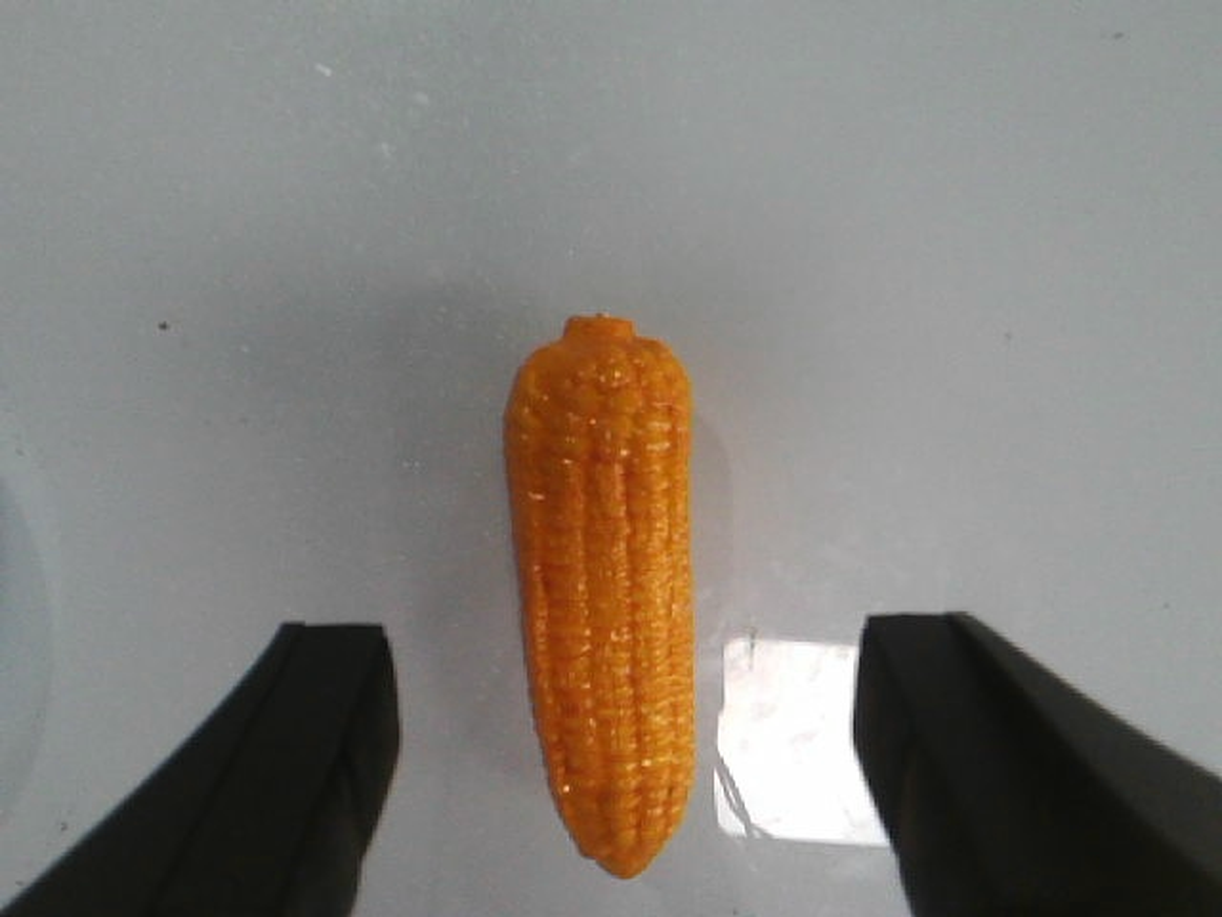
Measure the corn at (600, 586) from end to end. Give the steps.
Real size ≈ 13.2 cm
Edges: (597, 316), (604, 866)
Size in the image = √((604 - 597)² + (866 - 316)²) = 550 px
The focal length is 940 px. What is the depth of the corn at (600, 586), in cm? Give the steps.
Distance from the camera = focal length × real size / size in the image = 940 × 13.2 / 550 = 22.6 cm
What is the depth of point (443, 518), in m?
0.26
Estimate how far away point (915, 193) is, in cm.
25.4
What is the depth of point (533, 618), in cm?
21.6
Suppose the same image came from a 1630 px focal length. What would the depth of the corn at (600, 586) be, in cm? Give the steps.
Distance from the camera = focal length × real size / size in the image = 1630 × 13.2 / 550 = 39.1 cm
